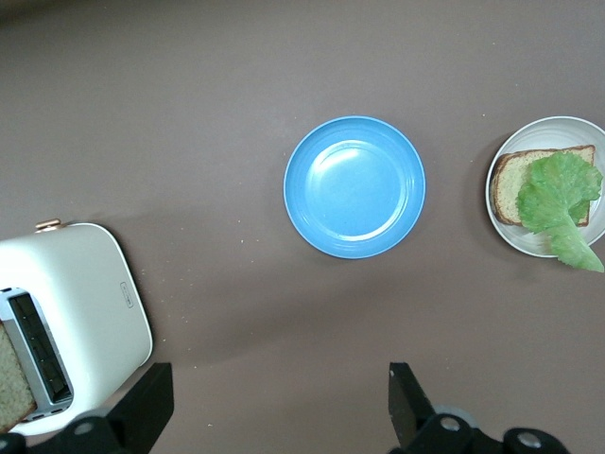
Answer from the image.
Which way the blue plate @ 354,182 moves to reach the white toaster @ 72,314, left or right in the image: left.
Vertical direction in the photo, the blue plate @ 354,182 to the white toaster @ 72,314: down.
